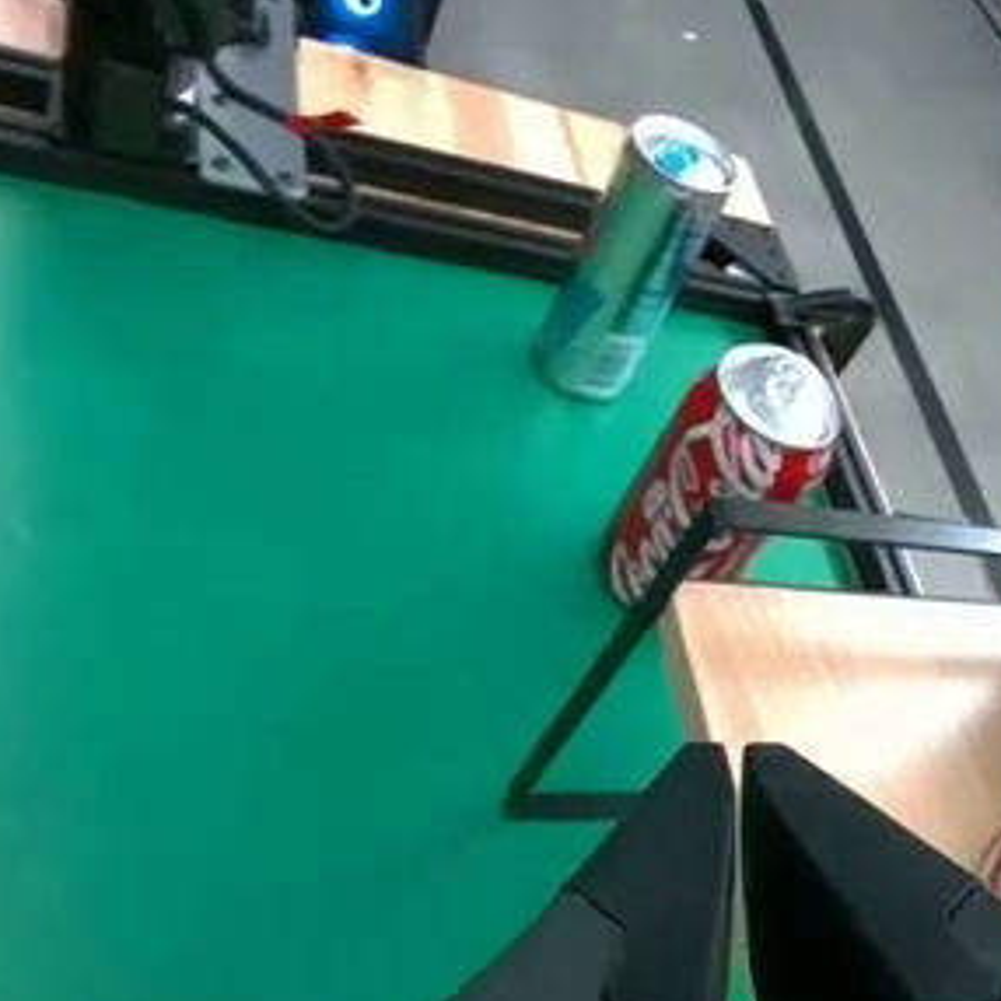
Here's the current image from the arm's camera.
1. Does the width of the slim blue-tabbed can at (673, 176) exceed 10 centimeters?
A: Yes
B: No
B
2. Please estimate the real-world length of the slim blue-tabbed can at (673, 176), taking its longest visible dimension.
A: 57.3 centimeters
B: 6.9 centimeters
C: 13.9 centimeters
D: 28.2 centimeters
C
